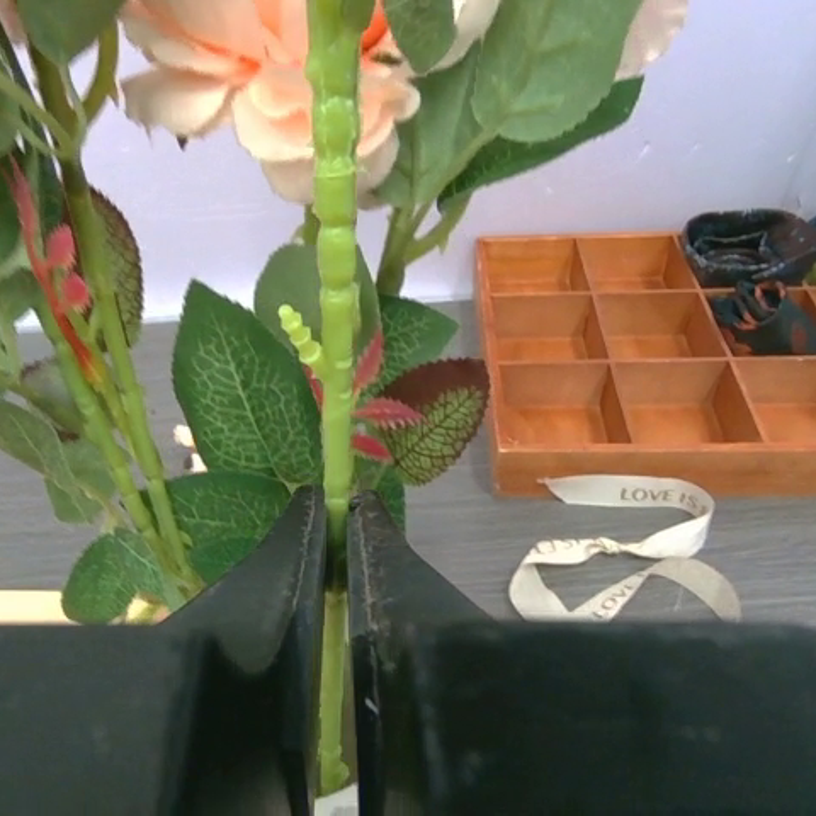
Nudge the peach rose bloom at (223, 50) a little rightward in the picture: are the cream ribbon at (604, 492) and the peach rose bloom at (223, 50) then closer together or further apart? Closer together.
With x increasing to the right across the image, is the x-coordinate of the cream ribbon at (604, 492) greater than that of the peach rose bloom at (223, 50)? Yes.
